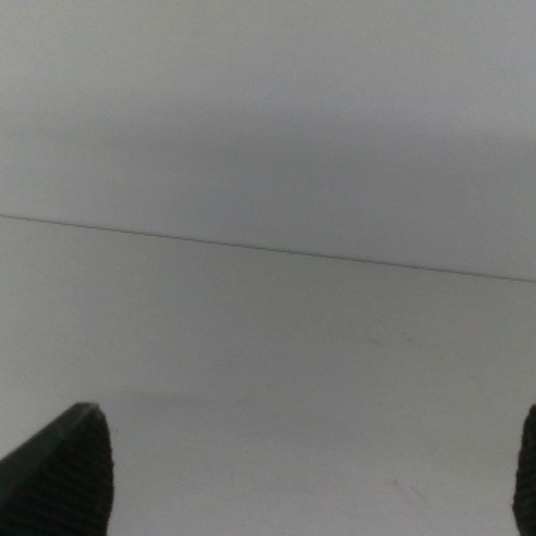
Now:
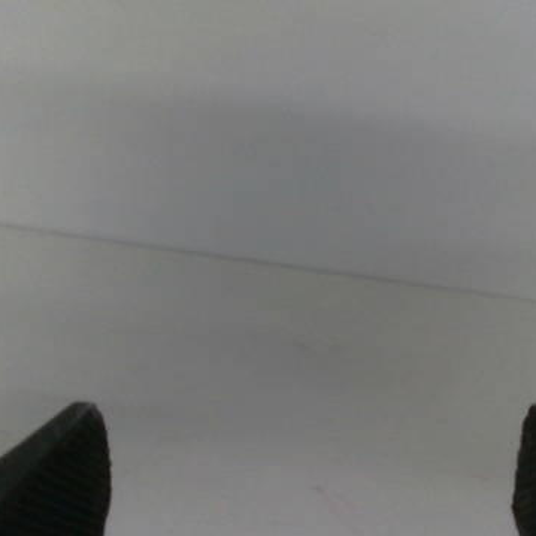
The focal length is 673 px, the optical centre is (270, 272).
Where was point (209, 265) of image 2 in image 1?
[288, 253]
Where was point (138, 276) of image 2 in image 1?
[221, 269]
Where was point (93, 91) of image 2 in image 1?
[171, 102]
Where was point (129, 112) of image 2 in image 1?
[206, 120]
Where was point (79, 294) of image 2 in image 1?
[169, 290]
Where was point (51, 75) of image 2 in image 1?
[131, 89]
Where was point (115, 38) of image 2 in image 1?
[190, 52]
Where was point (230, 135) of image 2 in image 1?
[305, 136]
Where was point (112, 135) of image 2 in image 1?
[191, 140]
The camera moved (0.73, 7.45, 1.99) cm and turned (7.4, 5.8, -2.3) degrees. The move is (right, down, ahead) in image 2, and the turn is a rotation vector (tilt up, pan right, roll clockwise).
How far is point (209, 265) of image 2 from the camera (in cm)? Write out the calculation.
In image 1: (288, 253)
Lens distortion: small
Corrected for the turn = (288, 253) rotated by (-7.4, -5.8, 2.3) degrees = (219, 340)
Shift in y = 340 - 265 = 75 px
Pixels from centre = 340 - 272 = 68 px
Depth = (focal length × move down - pixels from centre × move ahead) / shift = (673 × 7.45 - 68 × 1.99) / 75 = (5013.85 - 135.32) / 75 = 4878.53 / 75 = 65.0 cm
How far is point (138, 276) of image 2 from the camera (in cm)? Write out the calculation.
In image 1: (221, 269)
Lens distortion: small
Corrected for the turn = (221, 269) rotated by (-7.4, -5.8, 2.3) degrees = (149, 354)
Shift in y = 354 - 276 = 78 px
Pixels from centre = 354 - 272 = 82 px
Depth = (focal length × move down - pixels from centre × move ahead) / shift = (673 × 7.45 - 82 × 1.99) / 78 = (5013.85 - 163.18) / 78 = 4850.67 / 78 = 62.2 cm
